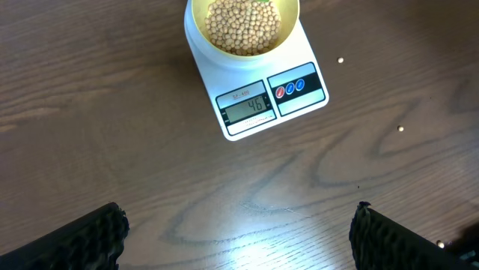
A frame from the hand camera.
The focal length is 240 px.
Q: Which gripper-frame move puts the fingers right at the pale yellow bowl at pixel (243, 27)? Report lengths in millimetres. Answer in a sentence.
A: In the tool frame, the pale yellow bowl at pixel (243, 27) is offset from the fingertips by 3mm right, 60mm up and 252mm forward.
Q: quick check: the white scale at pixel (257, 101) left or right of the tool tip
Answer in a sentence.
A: To center on the white scale at pixel (257, 101), the arm must translate right.
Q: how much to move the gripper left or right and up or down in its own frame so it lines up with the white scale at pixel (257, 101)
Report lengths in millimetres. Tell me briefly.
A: The gripper should go 22mm right and 29mm down.
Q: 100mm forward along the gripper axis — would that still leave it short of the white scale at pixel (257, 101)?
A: yes
